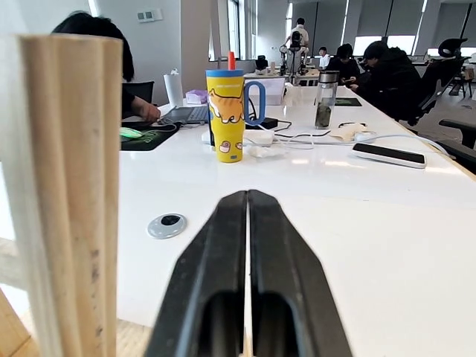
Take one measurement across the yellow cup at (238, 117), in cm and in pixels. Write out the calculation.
Real size ≈ 17.8 cm
Edges: (234, 70), (242, 157)
Apparent size = √((242 − 234)² + (157 − 70)²) = 87 px
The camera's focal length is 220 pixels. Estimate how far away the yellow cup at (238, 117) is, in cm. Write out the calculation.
Distance from the camera = focal length × real size ÷ apparent size = 220 × 17.8 ÷ 87 = 45.0 cm
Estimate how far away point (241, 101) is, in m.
0.467
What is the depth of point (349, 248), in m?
0.275
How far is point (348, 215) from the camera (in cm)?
33.1
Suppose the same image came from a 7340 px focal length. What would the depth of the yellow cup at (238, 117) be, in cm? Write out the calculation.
Distance from the camera = focal length × real size ÷ apparent size = 7340 × 17.8 ÷ 87 = 1501.7 cm
